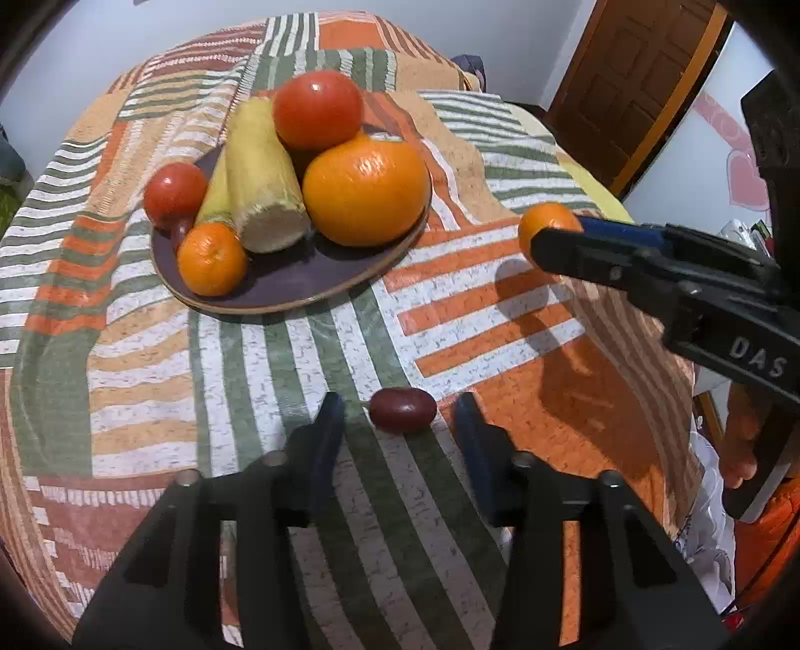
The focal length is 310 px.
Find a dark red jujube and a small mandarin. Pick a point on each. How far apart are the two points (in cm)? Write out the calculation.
Dark red jujube: at (404, 409), depth ≈ 11.9 cm
Small mandarin: at (213, 258), depth ≈ 12.0 cm
Gap across the image ≈ 10.9 cm
Depth gap = 12.0 - 11.9 = 0.1 cm
Distance = sqrt(gap across the image^2 + depth gap^2) = sqrt(10.9^2 + 0.1^2) = 10.9 cm
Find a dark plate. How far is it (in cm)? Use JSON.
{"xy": [300, 288], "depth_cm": 14.7}
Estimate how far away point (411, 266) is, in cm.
16.3
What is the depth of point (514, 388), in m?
0.139
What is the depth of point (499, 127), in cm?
28.2
